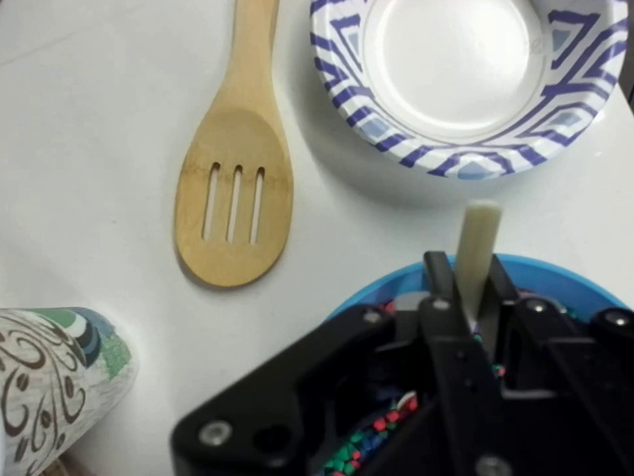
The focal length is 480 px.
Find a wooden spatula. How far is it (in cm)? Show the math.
Position in the image: (235, 141)
Opposite edges: (192, 142), (287, 145)
Apparent span = sqrt((287 - 192)^2 + (145 - 142)^2) = 95 px
True span ≈ 4.9 cm
Distance from the camera = focal length * true span / apparent span = 480 * 4.9 / 95 = 24.8 cm
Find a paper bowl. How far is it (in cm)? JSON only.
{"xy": [456, 73], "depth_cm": 25.9}
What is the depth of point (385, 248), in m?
0.257
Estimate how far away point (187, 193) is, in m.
0.252
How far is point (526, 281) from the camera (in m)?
0.206
